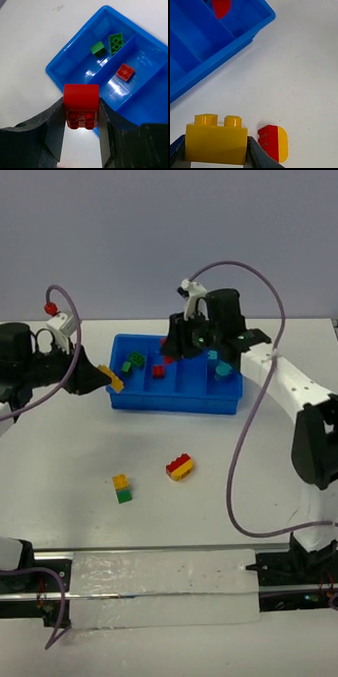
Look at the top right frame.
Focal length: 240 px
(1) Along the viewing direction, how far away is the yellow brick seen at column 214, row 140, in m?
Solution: Its depth is about 0.118 m.
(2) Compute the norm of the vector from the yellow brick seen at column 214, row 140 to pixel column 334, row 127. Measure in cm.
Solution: They're about 46.0 cm apart.
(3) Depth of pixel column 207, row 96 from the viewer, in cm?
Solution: 41.7 cm, roughly.
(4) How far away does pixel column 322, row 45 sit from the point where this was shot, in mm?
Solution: I'd estimate 621 mm.
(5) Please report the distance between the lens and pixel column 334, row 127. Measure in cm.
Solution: Depth: 53.3 cm.
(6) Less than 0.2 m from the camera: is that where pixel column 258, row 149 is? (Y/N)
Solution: Y
